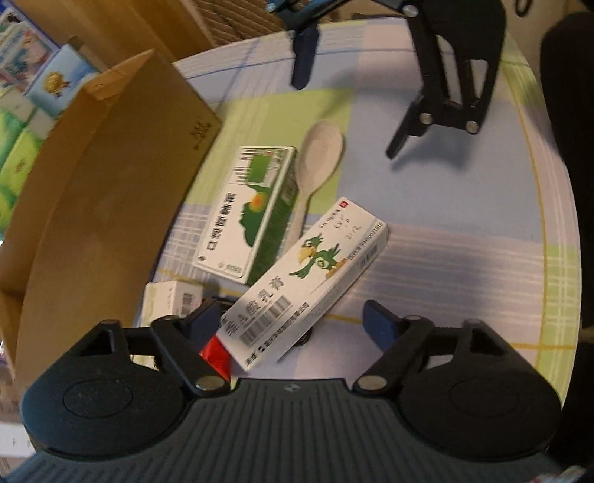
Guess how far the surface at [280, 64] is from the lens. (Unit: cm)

Depth: 30.8 cm.

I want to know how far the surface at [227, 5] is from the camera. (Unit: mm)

The surface at [227, 5] sits about 612 mm away.

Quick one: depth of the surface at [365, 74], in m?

The camera is 0.251 m from the surface at [365, 74].

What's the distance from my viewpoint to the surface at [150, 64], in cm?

Maybe 18.8 cm.

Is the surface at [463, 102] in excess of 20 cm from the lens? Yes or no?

No

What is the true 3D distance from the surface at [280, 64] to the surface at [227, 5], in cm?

It comes to 60.4 cm.

